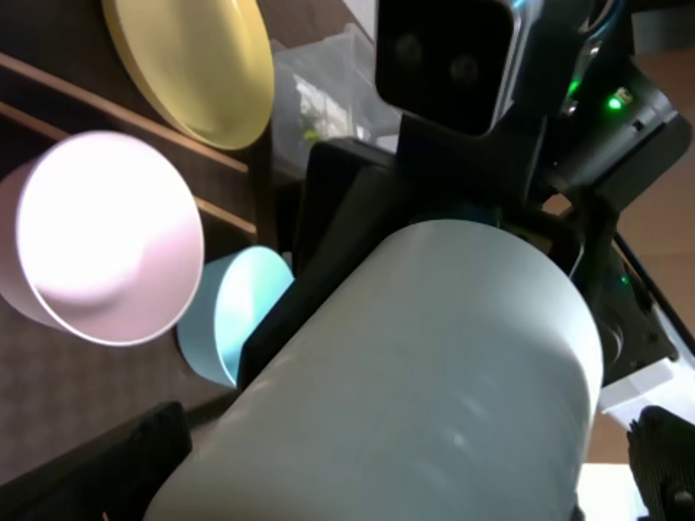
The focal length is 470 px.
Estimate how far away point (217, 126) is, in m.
0.41
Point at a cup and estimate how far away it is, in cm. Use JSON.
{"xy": [91, 230], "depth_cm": 29.1}
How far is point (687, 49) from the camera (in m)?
0.92
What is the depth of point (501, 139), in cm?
15.0
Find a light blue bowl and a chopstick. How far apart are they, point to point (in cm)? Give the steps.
Light blue bowl: at (245, 282), depth ~ 41.4 cm
Chopstick: at (10, 113), depth ~ 25.3 cm
Gap in the image plane ~ 12.2 cm
Depth gap = 41.4 - 25.3 = 16.1 cm
Total distance = sqrt(gap in the image plane**2 + depth gap**2) = sqrt(12.2**2 + 16.1**2) = 20.2 cm
